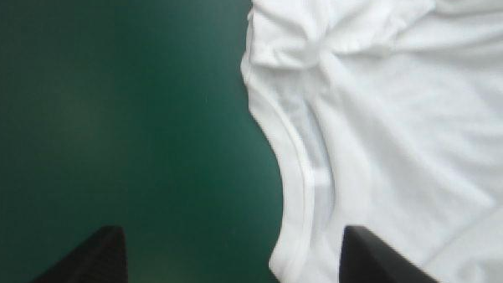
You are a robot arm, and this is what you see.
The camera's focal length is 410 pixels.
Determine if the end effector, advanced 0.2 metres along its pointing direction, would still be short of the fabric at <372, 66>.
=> Yes
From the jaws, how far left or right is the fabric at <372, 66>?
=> Right 124 millimetres
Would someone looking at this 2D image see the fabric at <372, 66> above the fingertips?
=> Yes
